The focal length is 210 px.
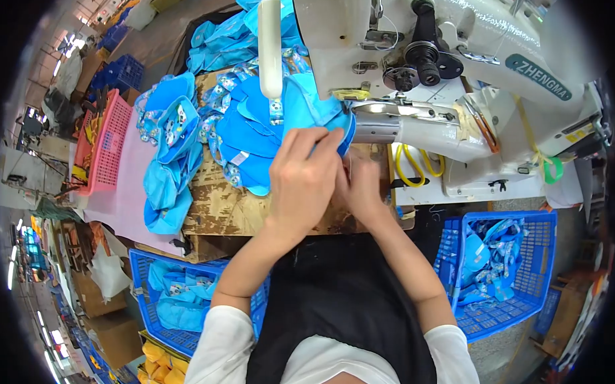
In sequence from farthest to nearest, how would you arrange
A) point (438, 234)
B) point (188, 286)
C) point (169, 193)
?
point (188, 286), point (438, 234), point (169, 193)

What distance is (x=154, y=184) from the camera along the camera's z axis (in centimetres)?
50.4

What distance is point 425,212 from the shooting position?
1.753 feet

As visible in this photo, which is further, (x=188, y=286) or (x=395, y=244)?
(x=188, y=286)

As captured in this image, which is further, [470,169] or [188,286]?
[188,286]

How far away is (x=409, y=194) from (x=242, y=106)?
474 mm

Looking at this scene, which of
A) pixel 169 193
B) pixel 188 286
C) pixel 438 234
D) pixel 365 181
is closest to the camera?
pixel 365 181

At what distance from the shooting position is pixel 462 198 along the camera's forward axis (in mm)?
374

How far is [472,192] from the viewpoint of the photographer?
14.28 inches

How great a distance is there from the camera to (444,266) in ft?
1.842

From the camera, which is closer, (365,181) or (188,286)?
(365,181)

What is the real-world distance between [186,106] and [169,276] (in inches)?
32.63

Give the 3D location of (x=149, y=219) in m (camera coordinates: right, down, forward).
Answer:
(-0.498, 0.086, 0.500)

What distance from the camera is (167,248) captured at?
552mm

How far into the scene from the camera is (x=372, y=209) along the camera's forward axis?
0.960 ft

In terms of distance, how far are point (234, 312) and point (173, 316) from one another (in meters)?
0.787

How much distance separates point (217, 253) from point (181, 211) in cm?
20.3

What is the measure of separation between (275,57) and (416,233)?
557mm

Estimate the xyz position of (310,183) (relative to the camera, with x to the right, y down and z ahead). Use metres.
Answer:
(0.003, -0.008, 0.201)

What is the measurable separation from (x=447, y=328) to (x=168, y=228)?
689mm

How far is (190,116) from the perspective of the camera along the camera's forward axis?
445 millimetres

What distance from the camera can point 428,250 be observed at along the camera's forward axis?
0.516 m

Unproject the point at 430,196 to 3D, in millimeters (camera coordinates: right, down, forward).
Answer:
(269, 10, 392)
